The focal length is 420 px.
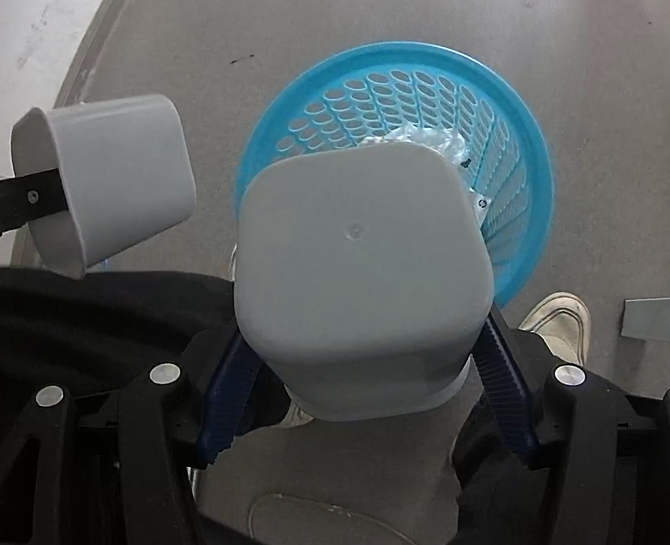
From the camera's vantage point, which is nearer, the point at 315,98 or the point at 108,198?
the point at 108,198

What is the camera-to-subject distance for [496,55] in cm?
54.2

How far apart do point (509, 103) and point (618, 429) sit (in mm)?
301

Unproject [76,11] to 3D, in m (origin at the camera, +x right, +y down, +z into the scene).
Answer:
(-0.632, -0.566, 0.697)

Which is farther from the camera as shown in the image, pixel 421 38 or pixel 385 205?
pixel 421 38

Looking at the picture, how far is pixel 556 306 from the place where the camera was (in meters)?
0.462

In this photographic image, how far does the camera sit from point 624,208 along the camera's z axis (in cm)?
47.3

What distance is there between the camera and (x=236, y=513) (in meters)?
0.606

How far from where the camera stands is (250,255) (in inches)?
3.57

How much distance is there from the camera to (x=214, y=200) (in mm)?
663

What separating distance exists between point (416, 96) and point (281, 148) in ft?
0.483

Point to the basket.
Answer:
(513, 144)

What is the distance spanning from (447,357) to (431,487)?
0.536m

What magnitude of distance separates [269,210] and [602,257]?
53.7 centimetres

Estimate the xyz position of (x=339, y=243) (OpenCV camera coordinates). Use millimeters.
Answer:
(1, -6, 89)

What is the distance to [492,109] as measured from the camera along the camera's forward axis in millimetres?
326

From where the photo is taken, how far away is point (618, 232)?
47.5 centimetres
